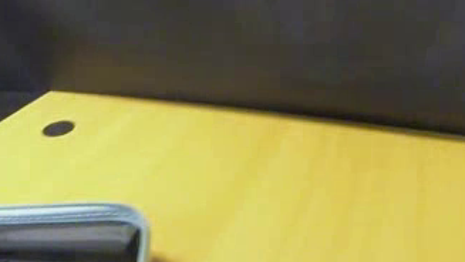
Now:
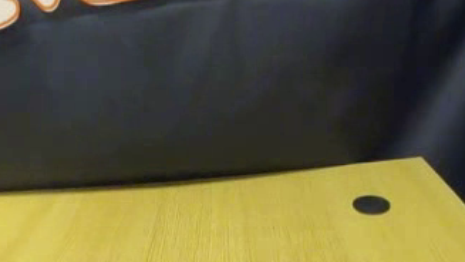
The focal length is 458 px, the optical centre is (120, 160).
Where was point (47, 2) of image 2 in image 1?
out of view
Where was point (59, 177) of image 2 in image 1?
[299, 102]
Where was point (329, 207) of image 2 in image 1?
out of view
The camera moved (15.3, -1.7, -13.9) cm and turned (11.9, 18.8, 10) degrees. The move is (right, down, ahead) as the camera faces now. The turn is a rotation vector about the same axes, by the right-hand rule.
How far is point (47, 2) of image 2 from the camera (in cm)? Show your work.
Match in image 1: out of view, so can't triangulate
Depth ≈ 73.0 cm
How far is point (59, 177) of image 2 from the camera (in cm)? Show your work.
Match in image 1: (299, 102)
Lens distortion: too large to triangulate
Depth ≈ 85.2 cm
